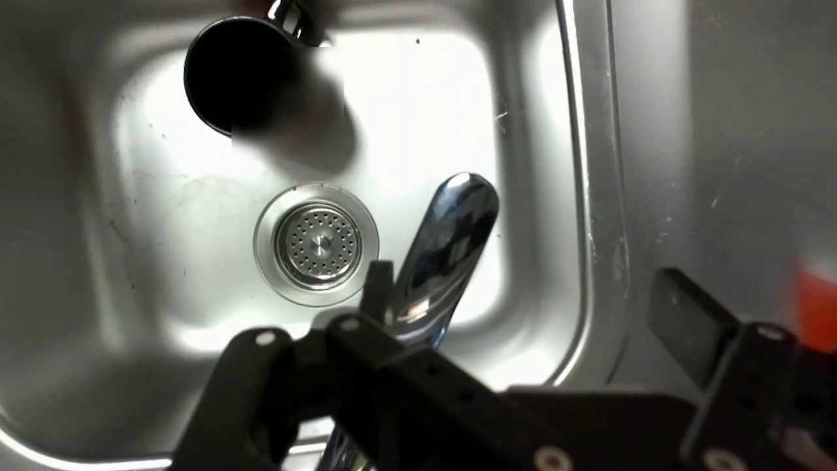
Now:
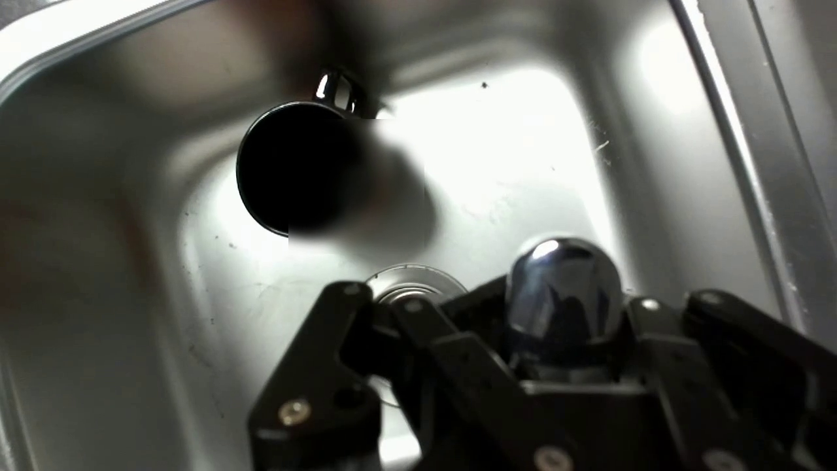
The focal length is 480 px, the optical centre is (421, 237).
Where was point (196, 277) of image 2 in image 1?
[125, 159]
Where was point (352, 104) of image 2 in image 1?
[298, 31]
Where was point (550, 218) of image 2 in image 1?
[449, 168]
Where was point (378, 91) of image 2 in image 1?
[324, 24]
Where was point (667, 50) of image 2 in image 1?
[551, 47]
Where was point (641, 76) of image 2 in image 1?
[535, 64]
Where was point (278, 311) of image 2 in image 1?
[200, 204]
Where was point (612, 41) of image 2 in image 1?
[520, 30]
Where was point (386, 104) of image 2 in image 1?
[329, 37]
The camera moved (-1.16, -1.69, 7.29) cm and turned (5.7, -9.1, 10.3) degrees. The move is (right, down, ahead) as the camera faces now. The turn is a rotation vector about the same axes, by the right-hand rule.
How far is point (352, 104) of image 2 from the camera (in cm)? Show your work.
Same point in image 1: (298, 31)
Lens distortion: small
Corrected for the turn = (298, 31) rotated by (-5.7, 9.1, -10.3) degrees = (351, 107)
Disparity in y = 107 - 104 = 3 px, too small to triangulate
Depth by eye ~ 35.9 cm
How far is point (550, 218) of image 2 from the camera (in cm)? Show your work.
Same point in image 1: (449, 168)
Lens distortion: small
Corrected for the turn = (449, 168) rotated by (-5.7, 9.1, -10.3) degrees = (517, 204)
Disparity in x = 517 - 550 = -33 px
Pixels from centre = 517 - 421 = 96 px
Depth = (focal length * move right - pixels from centre * move ahead) / disparity = (480 * (-1.16) - 96 * 7.29) / (-33) = (-556.8 - 699.84) / (-33) = -1256.64 / (-33) = 38.1 cm
